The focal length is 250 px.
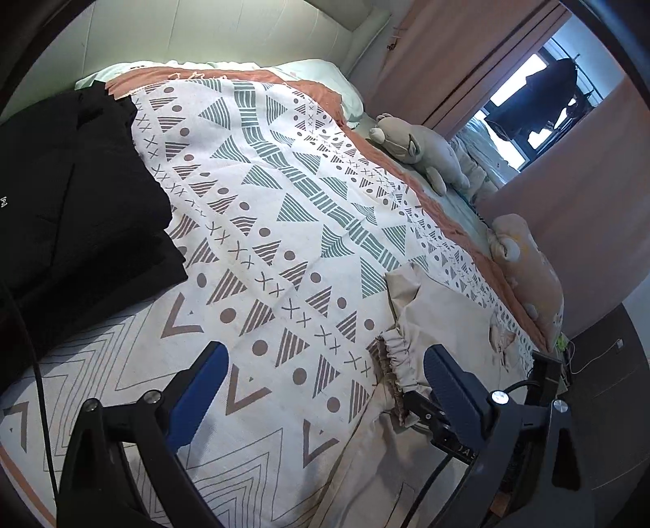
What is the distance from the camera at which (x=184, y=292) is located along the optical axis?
0.652ft

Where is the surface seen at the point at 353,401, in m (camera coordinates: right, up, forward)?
(0.032, -0.128, 0.231)

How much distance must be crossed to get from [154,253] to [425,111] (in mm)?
1450

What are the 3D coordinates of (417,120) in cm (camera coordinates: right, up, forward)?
(52.8, 86.6, 113.4)

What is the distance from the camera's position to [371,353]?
28.2 centimetres

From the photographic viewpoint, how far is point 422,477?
8.11 inches

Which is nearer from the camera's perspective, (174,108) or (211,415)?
(211,415)

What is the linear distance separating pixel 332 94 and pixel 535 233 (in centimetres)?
134.9

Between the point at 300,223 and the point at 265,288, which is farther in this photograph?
the point at 300,223

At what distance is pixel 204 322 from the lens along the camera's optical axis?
20.4 centimetres

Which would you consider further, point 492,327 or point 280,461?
point 492,327

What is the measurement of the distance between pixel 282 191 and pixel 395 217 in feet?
0.814

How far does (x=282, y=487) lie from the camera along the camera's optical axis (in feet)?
0.482

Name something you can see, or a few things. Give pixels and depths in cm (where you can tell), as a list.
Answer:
- bedspread (264, 228): 31.2 cm
- jacket (447, 325): 40.0 cm
- folded black garment (69, 195)
- peach plush pillow (528, 268): 76.3 cm
- grey plush toy (423, 150): 84.9 cm
- cuff (396, 366): 25.3 cm

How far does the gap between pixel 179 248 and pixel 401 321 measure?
0.271 m

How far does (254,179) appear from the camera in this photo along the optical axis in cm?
35.7

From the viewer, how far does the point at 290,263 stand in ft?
0.986

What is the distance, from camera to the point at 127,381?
128 mm
